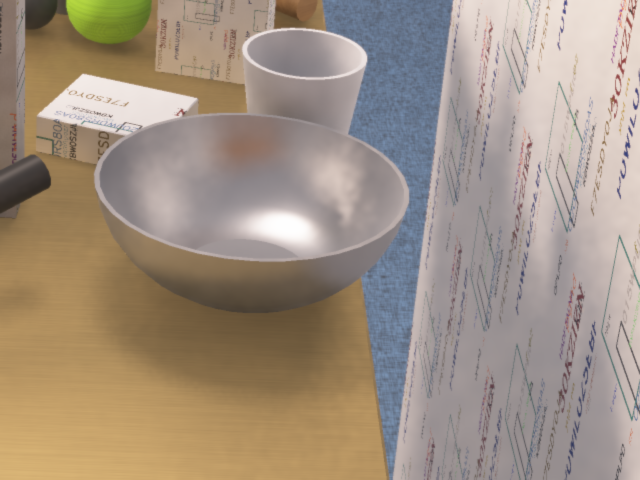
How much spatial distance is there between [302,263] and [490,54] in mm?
562

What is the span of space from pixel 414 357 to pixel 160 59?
631 millimetres

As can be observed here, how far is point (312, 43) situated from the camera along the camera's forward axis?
48.19 inches

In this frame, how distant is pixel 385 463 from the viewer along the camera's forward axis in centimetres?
95.5

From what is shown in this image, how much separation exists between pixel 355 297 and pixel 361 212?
0.059 meters

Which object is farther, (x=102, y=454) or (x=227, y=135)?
(x=227, y=135)

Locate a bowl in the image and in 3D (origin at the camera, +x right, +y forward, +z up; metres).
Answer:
(250, 208), at (-0.044, 1.153, 0.020)

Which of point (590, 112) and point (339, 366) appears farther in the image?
point (590, 112)

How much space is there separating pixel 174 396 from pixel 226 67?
40.7 cm

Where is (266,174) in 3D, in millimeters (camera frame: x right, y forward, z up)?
(-34, 1159, 41)

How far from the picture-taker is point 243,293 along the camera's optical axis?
101.6 centimetres

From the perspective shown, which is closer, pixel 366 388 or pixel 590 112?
pixel 366 388

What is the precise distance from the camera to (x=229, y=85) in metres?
1.342

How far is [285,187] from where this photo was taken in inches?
45.53

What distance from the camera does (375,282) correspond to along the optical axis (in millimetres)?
2581

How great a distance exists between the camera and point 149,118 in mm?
1221

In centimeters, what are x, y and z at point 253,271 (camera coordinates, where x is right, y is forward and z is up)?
(-3.6, 100.2, -1.7)

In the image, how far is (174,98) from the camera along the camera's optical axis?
1251 mm
